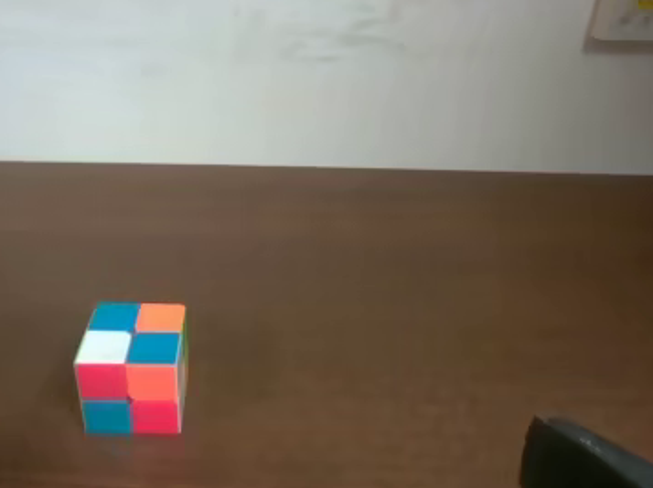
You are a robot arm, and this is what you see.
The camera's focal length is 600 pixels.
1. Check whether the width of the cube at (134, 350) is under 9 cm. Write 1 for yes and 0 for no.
1
